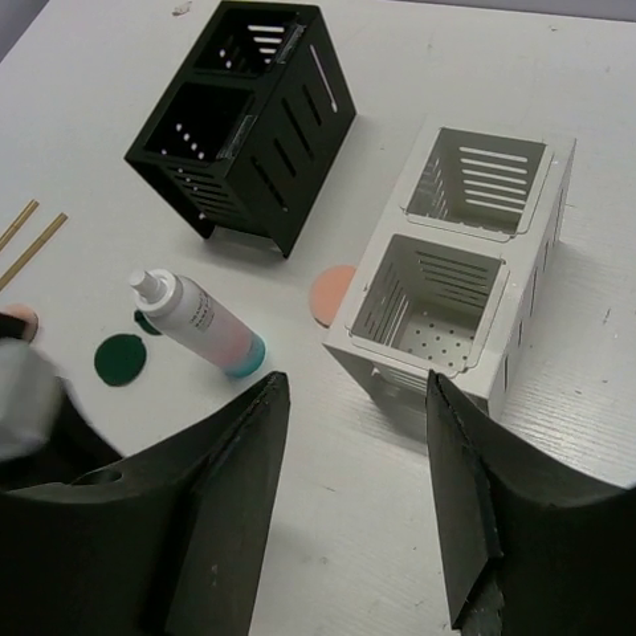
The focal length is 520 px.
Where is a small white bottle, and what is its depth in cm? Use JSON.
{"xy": [174, 304], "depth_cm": 36.1}
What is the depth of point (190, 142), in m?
0.477
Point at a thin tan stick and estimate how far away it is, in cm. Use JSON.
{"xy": [58, 221], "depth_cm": 60.8}
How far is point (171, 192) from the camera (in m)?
0.480
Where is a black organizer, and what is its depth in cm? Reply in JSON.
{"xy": [239, 142], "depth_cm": 40.9}
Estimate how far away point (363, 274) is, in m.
0.335
